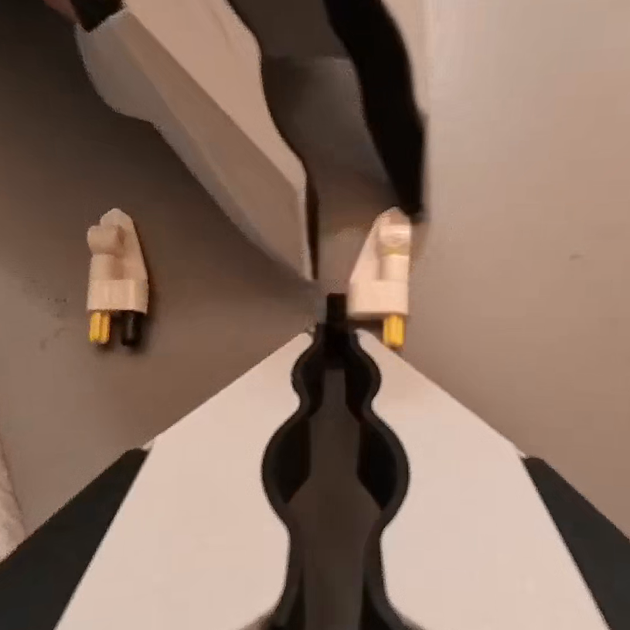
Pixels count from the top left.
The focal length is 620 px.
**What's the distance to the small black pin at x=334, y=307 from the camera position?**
15.7 cm.

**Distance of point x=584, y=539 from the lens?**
7.6 cm.

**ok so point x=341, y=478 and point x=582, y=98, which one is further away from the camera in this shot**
Point x=582, y=98.

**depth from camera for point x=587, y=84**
17.0 cm.

